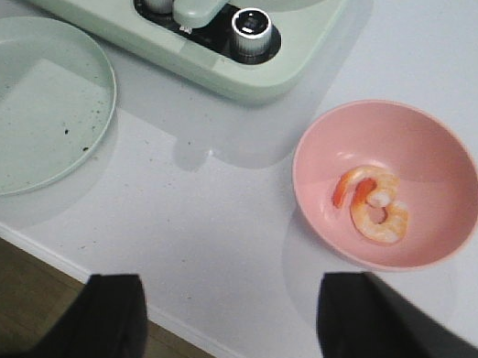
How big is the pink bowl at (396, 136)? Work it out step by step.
Real size ≈ 13.2 cm
Edges: (319, 118), (453, 252)
Size in pixels = √((453 − 319)² + (252 − 118)²) = 190 px
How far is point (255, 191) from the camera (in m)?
0.38
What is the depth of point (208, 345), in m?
0.33
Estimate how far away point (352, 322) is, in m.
0.09
